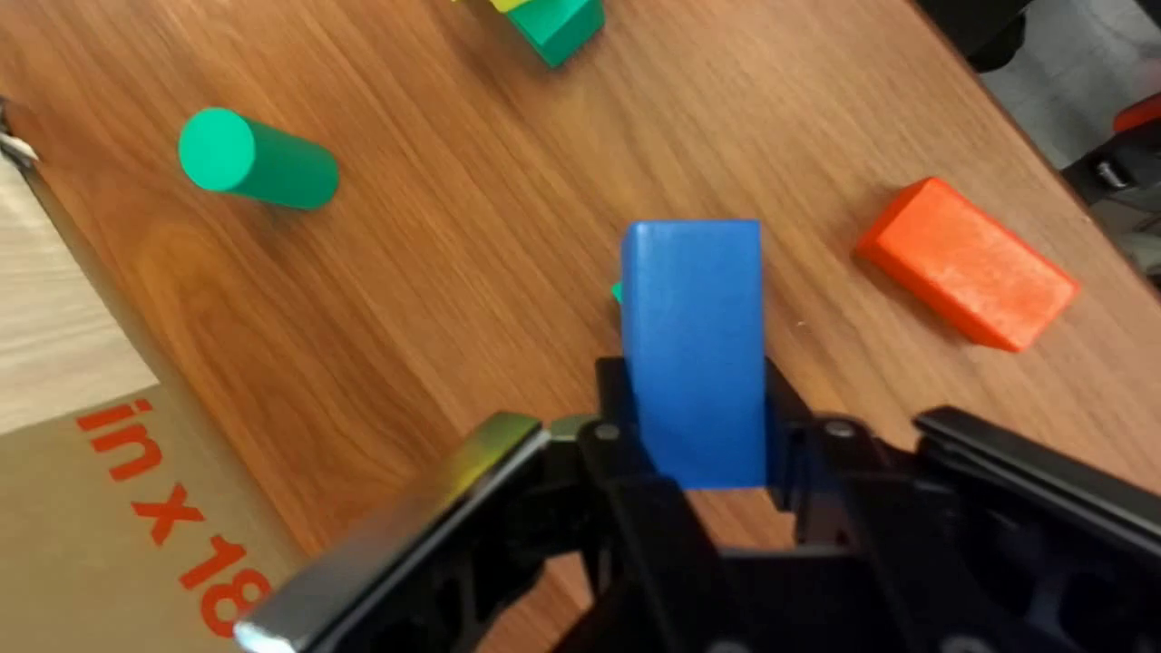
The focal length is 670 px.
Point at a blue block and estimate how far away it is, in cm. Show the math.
Pixel: (696, 318)
Endpoints: (689, 220), (698, 489)
Apparent size = sqrt((698 - 689)^2 + (489 - 220)^2) = 269 px
Actual size: about 6.3 cm
Depth = focal length * actual size / apparent size = 670 * 6.3 / 269 = 15.7 cm
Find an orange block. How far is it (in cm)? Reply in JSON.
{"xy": [974, 267], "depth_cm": 22.0}
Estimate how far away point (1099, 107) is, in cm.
88.7
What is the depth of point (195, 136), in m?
0.237
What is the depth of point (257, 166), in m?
0.238
